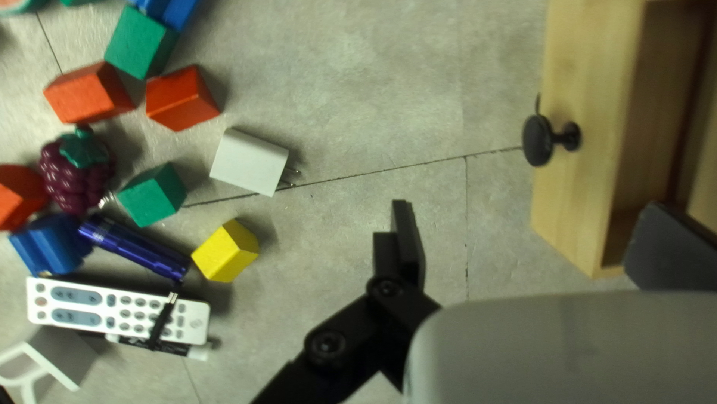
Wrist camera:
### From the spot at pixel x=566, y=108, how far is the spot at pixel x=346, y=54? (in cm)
Around 16.8cm.

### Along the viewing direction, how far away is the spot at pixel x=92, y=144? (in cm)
29.0cm from the camera.

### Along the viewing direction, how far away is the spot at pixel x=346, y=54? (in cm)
31.7cm.

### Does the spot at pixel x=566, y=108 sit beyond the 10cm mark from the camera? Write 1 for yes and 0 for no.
1

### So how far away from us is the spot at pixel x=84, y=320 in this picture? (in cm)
It's about 35.1cm away.

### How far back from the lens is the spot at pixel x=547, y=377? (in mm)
It's about 65mm away.

